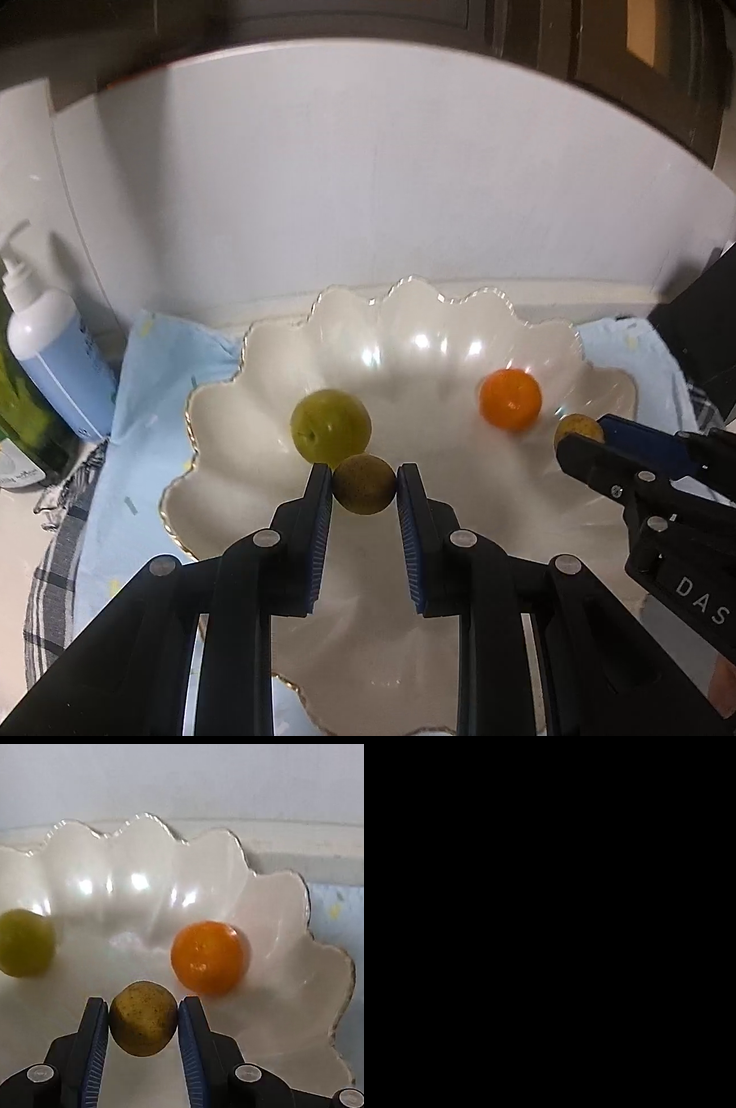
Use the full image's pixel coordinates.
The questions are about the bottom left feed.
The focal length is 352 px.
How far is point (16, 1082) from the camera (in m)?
0.067
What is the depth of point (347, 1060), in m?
0.168
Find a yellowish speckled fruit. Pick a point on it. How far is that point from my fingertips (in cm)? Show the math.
Where the fingertips would meet: at (145, 1008), depth: about 12.9 cm
Yellowish speckled fruit: at (144, 1019), depth: about 11.3 cm
Forward = object depth - fingertip depth = 11.3 - 12.9 = -1.6 cm
Right of the fingertips: about -0.1 cm
Down from the fingertips: about -0.1 cm
Distance = sqrt(forward^2 + right^2 + down^2) = sqrt((-1.6)^2 + (-0.1)^2 + (-0.1)^2) = 1.6 cm
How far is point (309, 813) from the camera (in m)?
0.236
